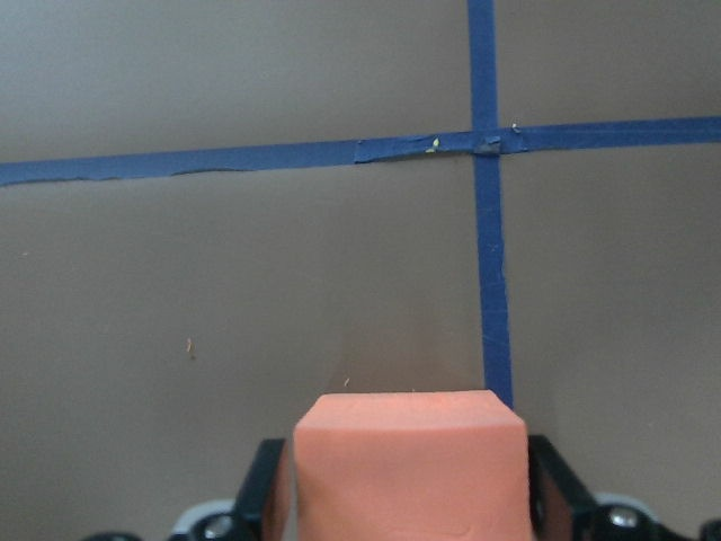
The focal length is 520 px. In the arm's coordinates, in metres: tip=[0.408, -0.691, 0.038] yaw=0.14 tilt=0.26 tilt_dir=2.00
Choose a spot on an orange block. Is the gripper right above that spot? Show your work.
Orange block: at (397, 467)
Going straight down, the gripper lands at: (402, 462)
Offset right in the picture ≈ -0.001 m
Offset up in the picture ≈ 0.003 m
Picture right, in the arm's axes = (cos(yaw), sin(yaw)) = (cos(0.14), sin(0.14)) = (0.990, 0.140)
Picture up, in the arm's axes = (-sin(yaw), cos(yaw)) = (-0.140, 0.990)
Move = offset right × picture right + offset up × picture up = -0.001 × (0.990, 0.140) + 0.003 × (-0.140, 0.990) = (-0.001, 0.003) m
Target = tip + move = (0.408, -0.691) + (-0.001, 0.003) = (0.407, -0.688) m
Length of the move = √((-0.001)² + 0.003²) = 0.003 m
Lined up (within 0.02 m)? 0.003 < 0.02, so yes
